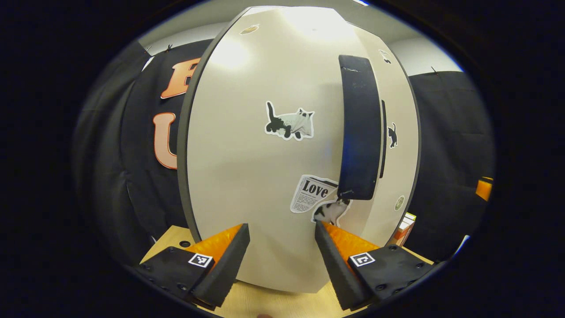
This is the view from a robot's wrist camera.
How far into the scene is the spot at pixel (227, 171), counting from the camera?
Answer:
0.136 m
Let me know the depth of the spot at pixel (167, 136).
Answer:
0.433 m
What's the range from the camera to the spot at pixel (219, 191)?
Answer:
0.138 m
How far away does the spot at pixel (256, 172) sit from the point where this was shot?
Answer:
0.140 m
